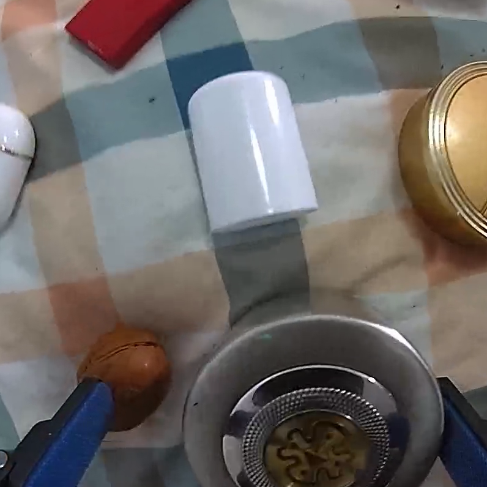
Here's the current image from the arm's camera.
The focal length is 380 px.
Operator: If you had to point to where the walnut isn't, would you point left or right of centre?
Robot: Right.
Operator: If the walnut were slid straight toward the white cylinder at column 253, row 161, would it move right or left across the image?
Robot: Right.
